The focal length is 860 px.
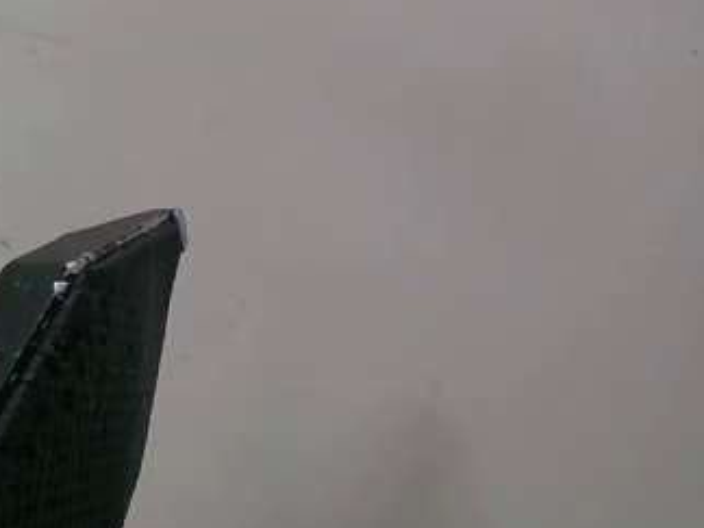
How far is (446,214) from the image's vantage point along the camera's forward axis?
0.155m

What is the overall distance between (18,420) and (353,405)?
7.7 centimetres

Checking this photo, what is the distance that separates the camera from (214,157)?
14.4cm

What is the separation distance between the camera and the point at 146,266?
0.091 metres

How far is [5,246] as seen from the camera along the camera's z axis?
0.131 meters

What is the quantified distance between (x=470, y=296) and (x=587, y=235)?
29 mm

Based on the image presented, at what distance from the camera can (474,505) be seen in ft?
0.456

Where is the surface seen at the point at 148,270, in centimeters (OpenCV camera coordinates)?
(-2.1, 0.0, 9.1)

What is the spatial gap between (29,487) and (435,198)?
0.101m

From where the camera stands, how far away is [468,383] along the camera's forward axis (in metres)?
0.146

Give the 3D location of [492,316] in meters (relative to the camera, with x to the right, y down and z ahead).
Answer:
(0.025, 0.009, 0.151)

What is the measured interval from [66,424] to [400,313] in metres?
0.081

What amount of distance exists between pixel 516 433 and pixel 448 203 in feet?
0.137

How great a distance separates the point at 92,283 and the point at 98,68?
7.8 centimetres

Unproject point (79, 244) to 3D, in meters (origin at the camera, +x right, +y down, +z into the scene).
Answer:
(-0.026, -0.002, 0.084)

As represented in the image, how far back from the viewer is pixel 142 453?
0.300ft

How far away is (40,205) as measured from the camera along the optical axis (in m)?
0.134

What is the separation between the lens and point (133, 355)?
0.283ft
